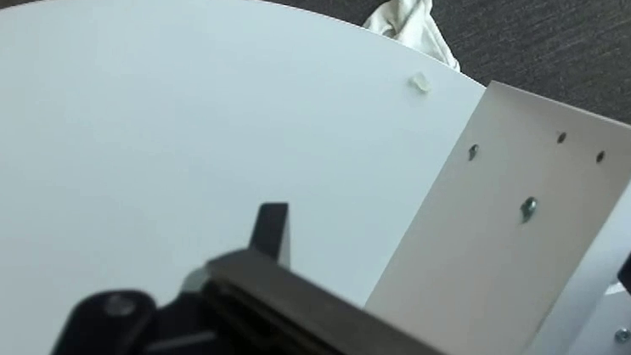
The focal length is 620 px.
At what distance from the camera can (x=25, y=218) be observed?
55.3 centimetres

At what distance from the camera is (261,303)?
104 mm

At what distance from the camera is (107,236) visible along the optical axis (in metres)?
0.551

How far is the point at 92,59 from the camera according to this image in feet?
1.680

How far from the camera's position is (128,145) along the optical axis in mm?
529

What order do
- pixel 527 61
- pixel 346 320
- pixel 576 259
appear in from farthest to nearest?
pixel 527 61, pixel 576 259, pixel 346 320

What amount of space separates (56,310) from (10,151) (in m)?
0.146

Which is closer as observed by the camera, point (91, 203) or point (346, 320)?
point (346, 320)

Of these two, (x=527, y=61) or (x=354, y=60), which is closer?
(x=354, y=60)

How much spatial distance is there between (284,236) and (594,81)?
1.332m

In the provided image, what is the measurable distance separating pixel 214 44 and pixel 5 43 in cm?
17.2

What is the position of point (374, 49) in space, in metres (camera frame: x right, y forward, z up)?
(0.047, 0.494, 0.103)

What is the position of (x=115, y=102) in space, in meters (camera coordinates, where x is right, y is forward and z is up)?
(-0.165, 0.520, 0.063)

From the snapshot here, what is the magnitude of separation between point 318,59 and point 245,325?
0.413m

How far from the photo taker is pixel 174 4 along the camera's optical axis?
1.623ft

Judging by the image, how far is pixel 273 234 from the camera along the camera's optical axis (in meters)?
0.137

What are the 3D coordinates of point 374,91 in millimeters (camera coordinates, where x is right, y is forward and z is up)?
(49, 502, 70)

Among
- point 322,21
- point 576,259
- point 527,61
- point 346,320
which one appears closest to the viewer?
point 346,320

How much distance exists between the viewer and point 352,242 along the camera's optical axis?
1.749ft

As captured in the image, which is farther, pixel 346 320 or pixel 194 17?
pixel 194 17

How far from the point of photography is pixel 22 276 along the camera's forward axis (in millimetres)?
566

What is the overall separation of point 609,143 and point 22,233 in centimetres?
52.3

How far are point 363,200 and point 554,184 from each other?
1.175ft
